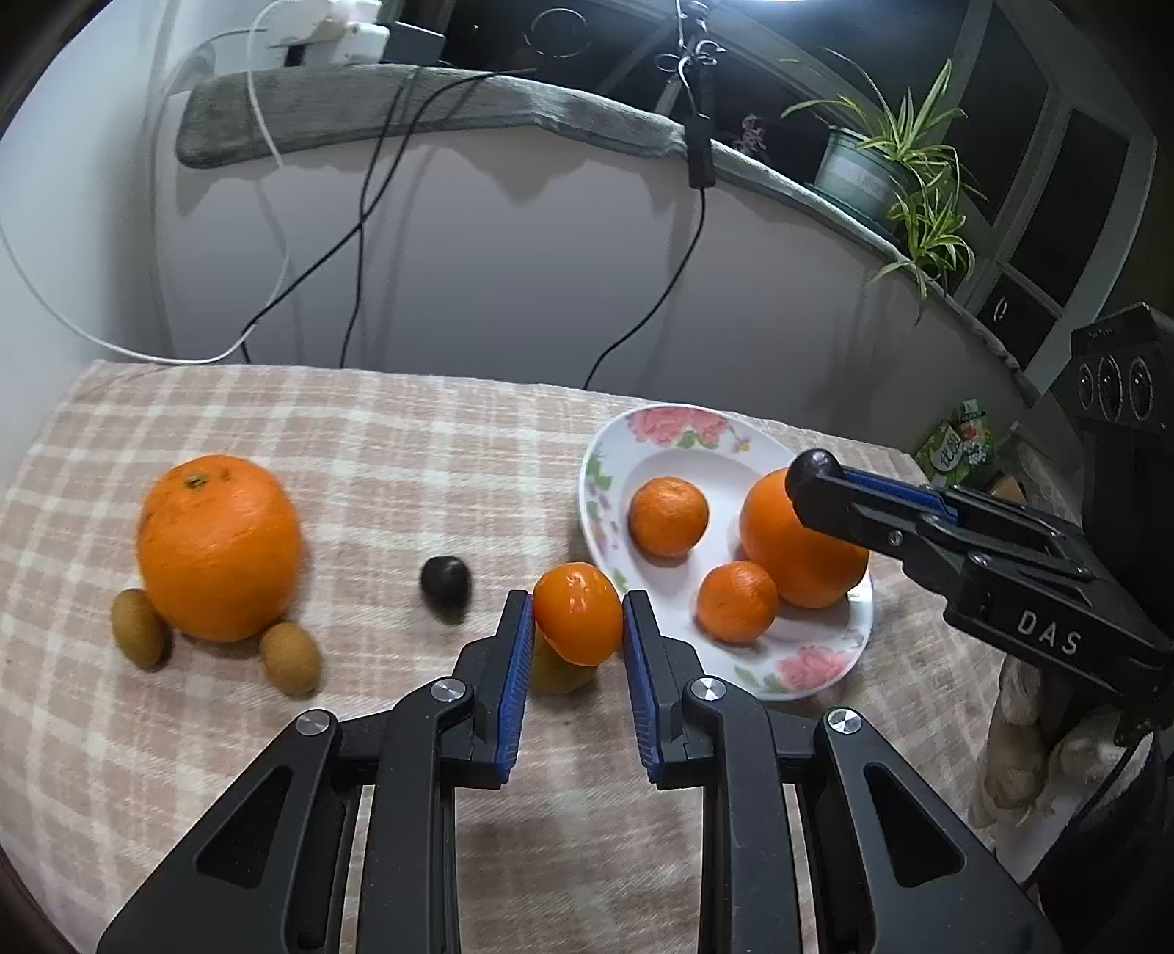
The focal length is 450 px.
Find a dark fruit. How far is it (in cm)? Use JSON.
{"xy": [445, 579], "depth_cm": 16.5}
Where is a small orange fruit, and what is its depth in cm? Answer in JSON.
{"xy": [577, 613], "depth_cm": 11.1}
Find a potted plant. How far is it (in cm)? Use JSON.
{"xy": [880, 161], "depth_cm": 34.2}
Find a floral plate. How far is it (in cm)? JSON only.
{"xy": [660, 430], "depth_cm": 25.7}
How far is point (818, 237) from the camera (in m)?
0.378
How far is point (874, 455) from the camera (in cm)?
40.0
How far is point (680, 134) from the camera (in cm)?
28.2
